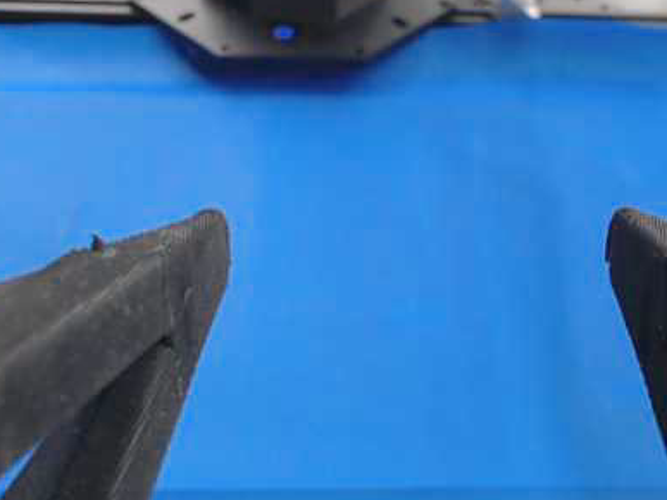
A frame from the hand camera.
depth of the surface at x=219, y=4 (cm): 66
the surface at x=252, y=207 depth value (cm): 58
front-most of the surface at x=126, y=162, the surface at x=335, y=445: surface at x=335, y=445
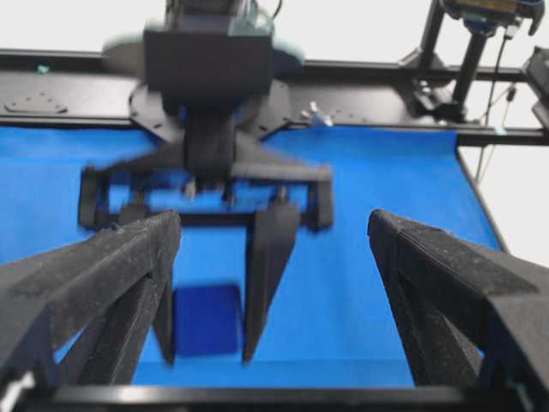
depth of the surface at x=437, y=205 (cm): 62
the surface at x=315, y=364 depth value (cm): 46
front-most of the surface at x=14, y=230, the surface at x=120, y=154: surface at x=14, y=230
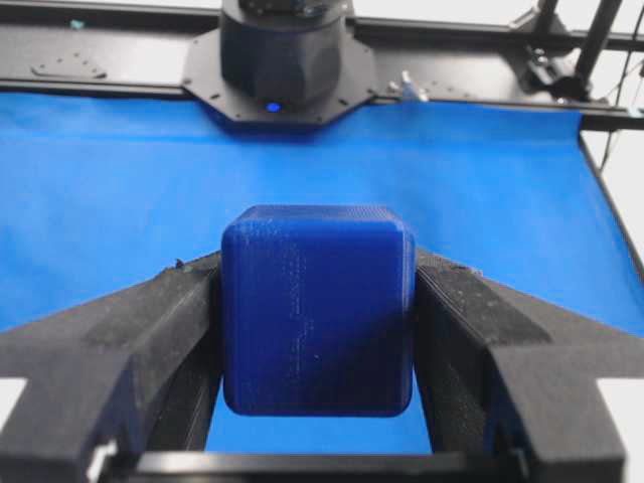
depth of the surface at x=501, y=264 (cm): 54
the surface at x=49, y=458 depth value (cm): 8
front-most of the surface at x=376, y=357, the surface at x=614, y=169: surface at x=376, y=357
